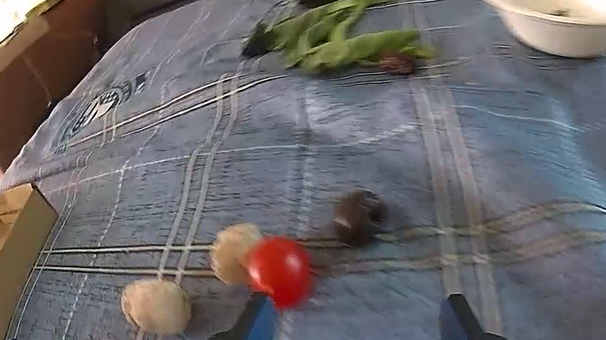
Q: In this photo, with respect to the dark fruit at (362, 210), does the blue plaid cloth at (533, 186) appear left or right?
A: right
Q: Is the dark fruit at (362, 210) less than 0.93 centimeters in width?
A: No
